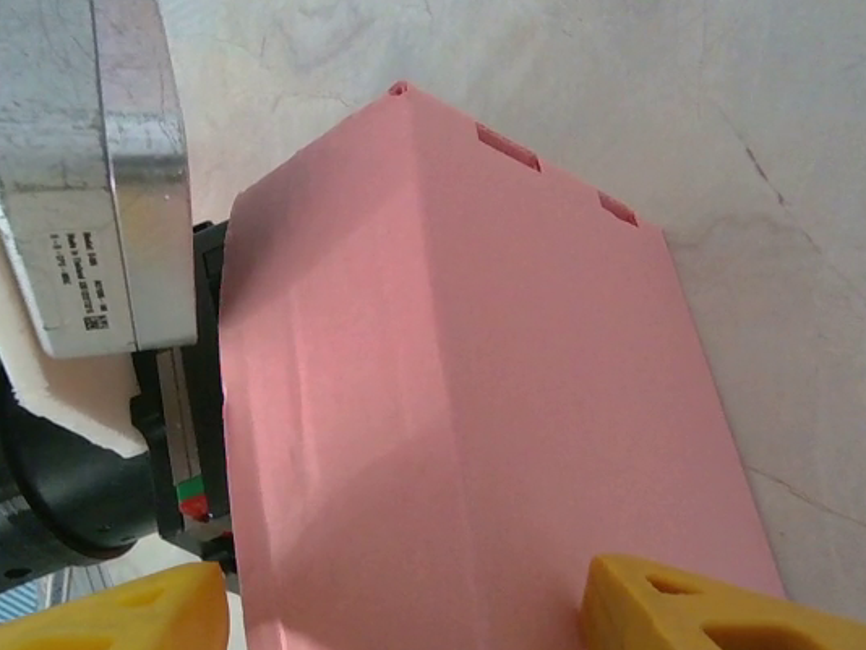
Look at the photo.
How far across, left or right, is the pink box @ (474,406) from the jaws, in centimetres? 1.0 centimetres right
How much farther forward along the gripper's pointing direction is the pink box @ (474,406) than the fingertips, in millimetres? 12 millimetres
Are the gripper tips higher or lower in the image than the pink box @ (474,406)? lower
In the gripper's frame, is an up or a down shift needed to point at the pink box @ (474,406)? up
